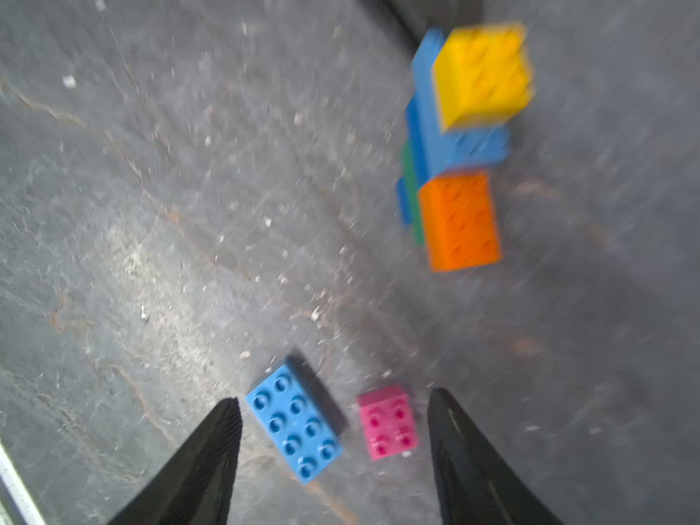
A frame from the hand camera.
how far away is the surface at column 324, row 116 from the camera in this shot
218mm.
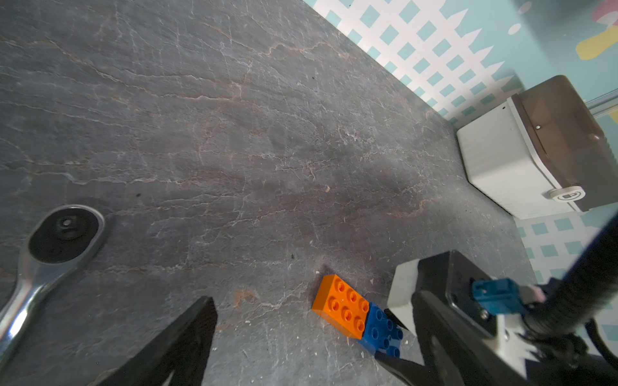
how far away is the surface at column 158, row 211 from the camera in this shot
157mm.
